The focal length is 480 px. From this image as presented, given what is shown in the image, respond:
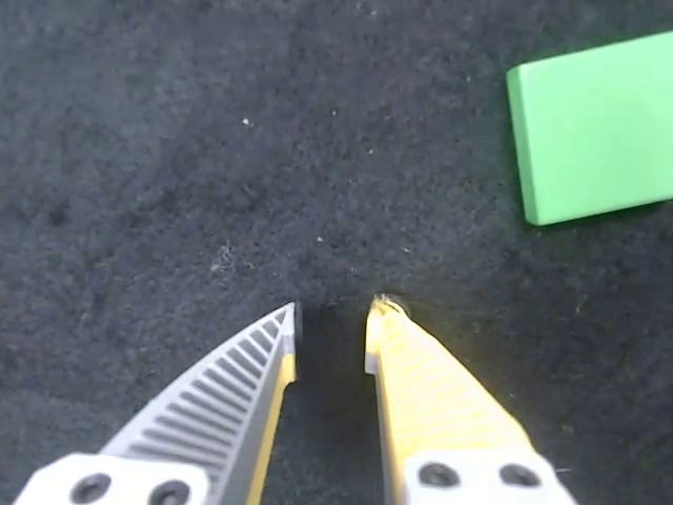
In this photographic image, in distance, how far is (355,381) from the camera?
126 millimetres

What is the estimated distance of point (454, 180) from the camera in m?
0.115

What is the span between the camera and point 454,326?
0.122 metres

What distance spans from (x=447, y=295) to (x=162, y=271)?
0.072m

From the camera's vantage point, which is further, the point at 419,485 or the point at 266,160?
the point at 266,160

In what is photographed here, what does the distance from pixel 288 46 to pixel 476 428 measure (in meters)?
0.088

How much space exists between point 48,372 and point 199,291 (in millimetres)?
47

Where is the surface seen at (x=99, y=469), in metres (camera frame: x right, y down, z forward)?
(-0.033, 0.033, 0.070)

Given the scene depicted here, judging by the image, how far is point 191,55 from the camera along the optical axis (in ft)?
0.360

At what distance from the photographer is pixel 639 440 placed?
13.0 cm

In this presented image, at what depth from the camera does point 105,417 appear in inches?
5.09

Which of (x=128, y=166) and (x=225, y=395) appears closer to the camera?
(x=225, y=395)

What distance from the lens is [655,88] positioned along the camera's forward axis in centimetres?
10.0

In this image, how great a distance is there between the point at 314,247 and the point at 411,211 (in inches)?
0.99

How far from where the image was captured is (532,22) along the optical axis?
10.9 centimetres

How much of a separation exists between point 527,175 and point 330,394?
2.86 inches

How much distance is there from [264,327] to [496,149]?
6.9 centimetres

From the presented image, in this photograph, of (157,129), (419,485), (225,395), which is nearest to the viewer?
(419,485)

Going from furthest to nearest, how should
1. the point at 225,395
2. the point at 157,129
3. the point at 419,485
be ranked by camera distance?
the point at 157,129 → the point at 225,395 → the point at 419,485

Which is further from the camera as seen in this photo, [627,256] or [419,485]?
[627,256]

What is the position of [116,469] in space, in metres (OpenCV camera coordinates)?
(-0.031, 0.033, 0.070)

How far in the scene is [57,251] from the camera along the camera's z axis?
12.0 centimetres

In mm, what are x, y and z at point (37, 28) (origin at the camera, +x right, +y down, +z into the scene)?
(-65, -49, 109)
